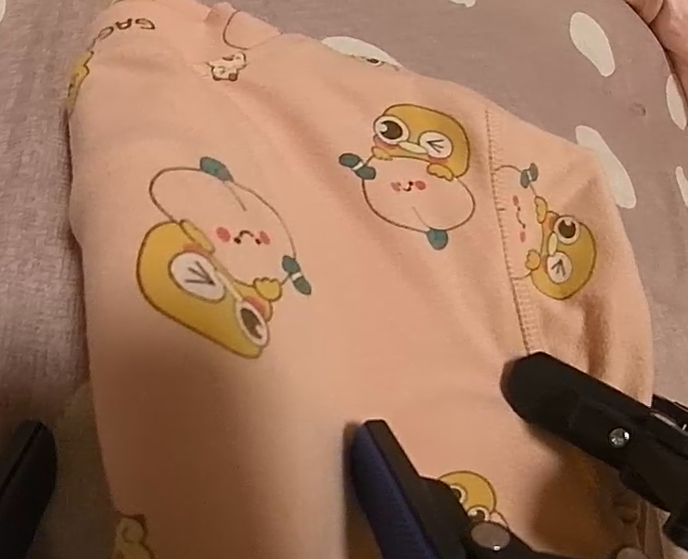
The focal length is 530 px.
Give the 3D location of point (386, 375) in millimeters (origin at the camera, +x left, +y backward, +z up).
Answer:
(-11, -129, -23)

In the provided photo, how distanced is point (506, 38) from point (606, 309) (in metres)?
0.27

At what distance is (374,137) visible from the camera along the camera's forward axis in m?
0.16

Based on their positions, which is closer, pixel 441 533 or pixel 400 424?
pixel 441 533

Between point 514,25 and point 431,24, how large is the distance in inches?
4.44

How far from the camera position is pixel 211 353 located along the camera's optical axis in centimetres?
8.9

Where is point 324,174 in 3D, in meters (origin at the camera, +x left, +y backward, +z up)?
(0.005, -0.141, 0.028)

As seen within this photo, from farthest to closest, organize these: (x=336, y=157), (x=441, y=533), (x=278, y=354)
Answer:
(x=336, y=157), (x=278, y=354), (x=441, y=533)

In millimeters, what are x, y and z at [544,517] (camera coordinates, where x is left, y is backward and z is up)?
(-59, -129, -63)

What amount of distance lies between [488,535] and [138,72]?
131 millimetres

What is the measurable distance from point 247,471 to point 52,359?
0.189ft

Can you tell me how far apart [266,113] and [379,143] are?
1.40 inches

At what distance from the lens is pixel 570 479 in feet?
0.44

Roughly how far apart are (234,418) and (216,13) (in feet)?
0.42

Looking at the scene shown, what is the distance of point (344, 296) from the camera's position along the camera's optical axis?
0.13 m

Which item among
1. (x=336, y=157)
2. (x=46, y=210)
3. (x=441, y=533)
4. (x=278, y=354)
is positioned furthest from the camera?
(x=336, y=157)

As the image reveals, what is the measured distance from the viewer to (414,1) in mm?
308

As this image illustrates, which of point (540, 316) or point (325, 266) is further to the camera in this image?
point (540, 316)

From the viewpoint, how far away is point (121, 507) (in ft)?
0.25

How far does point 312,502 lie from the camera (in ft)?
0.29

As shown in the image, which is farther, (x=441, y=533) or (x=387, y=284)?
(x=387, y=284)

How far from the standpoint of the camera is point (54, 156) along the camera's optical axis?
131 mm

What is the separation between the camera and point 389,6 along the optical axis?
28.7 centimetres
